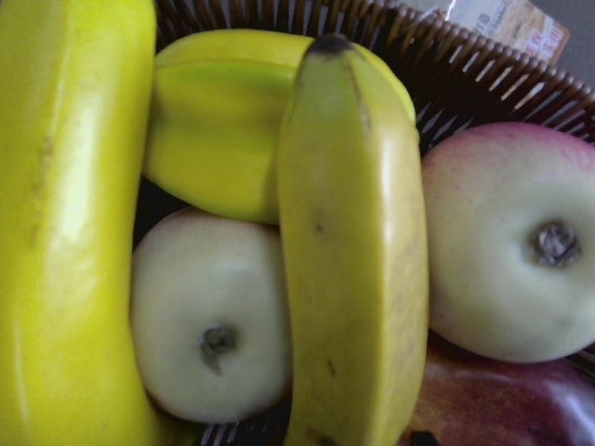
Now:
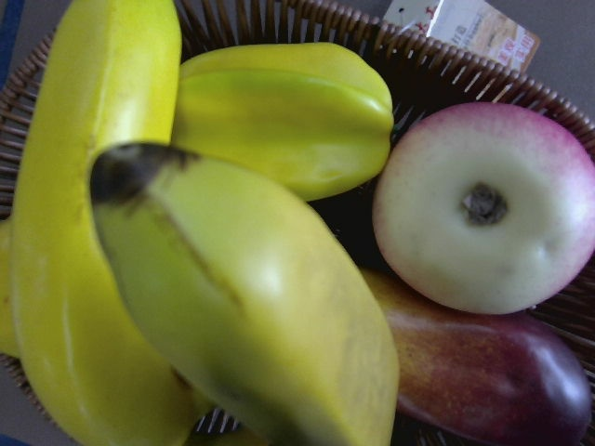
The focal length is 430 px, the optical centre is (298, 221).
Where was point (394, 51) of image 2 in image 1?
[412, 41]
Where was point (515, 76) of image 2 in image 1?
[551, 73]
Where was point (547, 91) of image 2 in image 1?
[587, 91]
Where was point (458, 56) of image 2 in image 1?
[487, 48]
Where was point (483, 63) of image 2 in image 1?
[516, 57]
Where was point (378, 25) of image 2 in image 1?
[396, 9]
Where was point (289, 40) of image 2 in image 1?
[290, 25]
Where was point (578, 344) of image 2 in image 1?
out of view
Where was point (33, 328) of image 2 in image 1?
out of view
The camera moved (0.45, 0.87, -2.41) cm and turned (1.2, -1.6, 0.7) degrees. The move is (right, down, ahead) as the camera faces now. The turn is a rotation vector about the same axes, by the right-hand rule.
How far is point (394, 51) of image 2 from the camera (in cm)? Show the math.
Same point in image 1: (412, 41)
Lens distortion: small
With the camera's turn undone = (412, 41) rotated by (-1.2, 1.6, -0.7) degrees = (422, 49)
Disparity in x = 422 - 394 = 28 px
Pixels from centre = 422 - 298 = 124 px
Depth = (focal length * move right - pixels from centre * move ahead) / disparity = (430 * 0.45 - 124 * (-2.41)) / 28 = (193.5 - (-298.84)) / 28 = 492.34 / 28 = 17.6 cm
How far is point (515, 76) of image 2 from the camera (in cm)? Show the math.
Same point in image 1: (551, 73)
Lens distortion: small
With the camera's turn undone = (551, 73) rotated by (-1.2, 1.6, -0.7) degrees = (564, 77)
Disparity in x = 564 - 515 = 49 px
Pixels from centre = 564 - 298 = 266 px
Depth = (focal length * move right - pixels from centre * move ahead) / disparity = (430 * 0.45 - 266 * (-2.41)) / 49 = (193.5 - (-641.06)) / 49 = 834.56 / 49 = 17.0 cm
